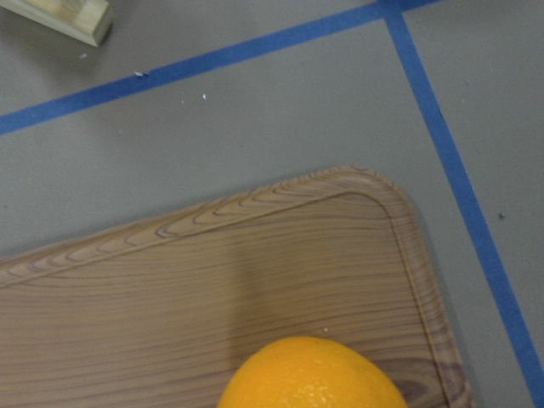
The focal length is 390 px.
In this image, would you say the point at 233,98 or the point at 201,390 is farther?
the point at 233,98

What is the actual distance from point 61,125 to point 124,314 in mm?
101

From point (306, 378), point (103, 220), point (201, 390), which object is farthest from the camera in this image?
point (103, 220)

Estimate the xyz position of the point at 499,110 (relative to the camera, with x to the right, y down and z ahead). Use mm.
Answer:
(114, -48, 198)

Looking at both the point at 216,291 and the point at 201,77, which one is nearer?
the point at 216,291

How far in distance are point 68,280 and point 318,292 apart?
11.1cm

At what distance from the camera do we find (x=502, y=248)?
0.189m

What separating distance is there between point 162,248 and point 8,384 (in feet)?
0.289

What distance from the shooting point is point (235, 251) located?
0.581 ft

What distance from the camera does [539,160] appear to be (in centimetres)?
19.5

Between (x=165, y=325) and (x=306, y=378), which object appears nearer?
(x=306, y=378)

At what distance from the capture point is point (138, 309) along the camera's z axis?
174mm

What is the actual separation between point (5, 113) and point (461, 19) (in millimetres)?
239

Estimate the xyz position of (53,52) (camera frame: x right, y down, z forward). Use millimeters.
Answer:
(-113, -79, 203)

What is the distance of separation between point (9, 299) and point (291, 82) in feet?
0.545

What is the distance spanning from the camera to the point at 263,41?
0.669 ft

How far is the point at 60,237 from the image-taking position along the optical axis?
0.192m

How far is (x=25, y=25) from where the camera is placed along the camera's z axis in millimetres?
205

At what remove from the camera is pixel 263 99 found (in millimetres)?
200

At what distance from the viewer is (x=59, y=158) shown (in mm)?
197

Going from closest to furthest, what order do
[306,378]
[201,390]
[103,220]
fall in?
[306,378] → [201,390] → [103,220]

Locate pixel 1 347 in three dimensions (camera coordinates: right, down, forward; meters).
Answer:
(-0.119, 0.062, 0.172)

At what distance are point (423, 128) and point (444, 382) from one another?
11.8cm
